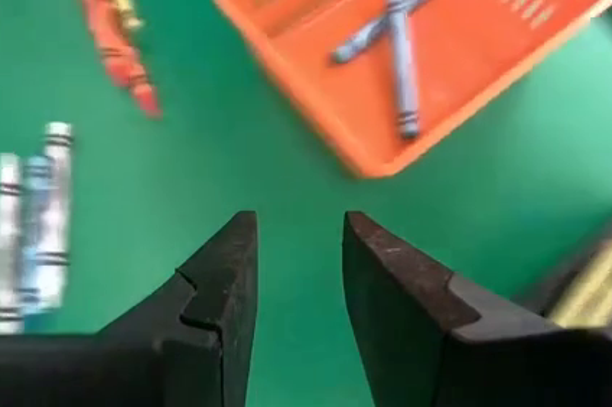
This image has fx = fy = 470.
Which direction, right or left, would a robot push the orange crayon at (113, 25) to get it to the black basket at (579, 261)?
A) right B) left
A

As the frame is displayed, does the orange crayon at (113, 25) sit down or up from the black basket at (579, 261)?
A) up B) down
A

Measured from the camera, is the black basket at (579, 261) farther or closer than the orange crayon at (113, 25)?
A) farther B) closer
B

